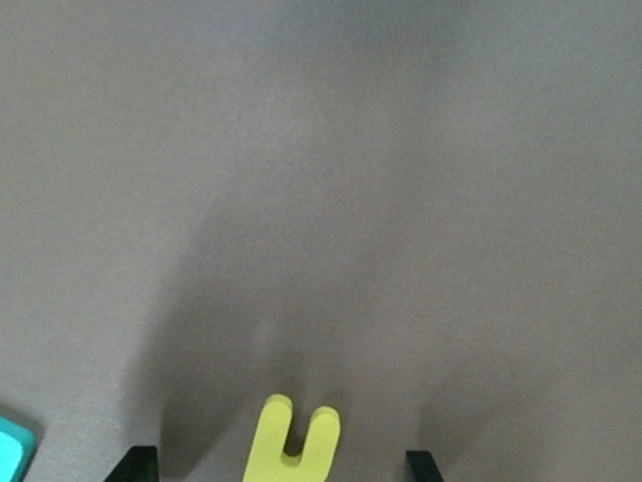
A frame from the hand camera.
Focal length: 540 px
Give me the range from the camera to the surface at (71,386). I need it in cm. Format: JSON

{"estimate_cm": 15.4}

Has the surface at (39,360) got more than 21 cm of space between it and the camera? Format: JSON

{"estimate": false}

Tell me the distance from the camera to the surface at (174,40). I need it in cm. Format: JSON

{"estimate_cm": 15.9}

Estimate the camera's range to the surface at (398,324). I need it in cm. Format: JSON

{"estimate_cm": 15.6}

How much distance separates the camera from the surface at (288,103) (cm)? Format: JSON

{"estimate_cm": 15.9}

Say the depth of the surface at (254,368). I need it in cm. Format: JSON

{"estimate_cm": 15.5}

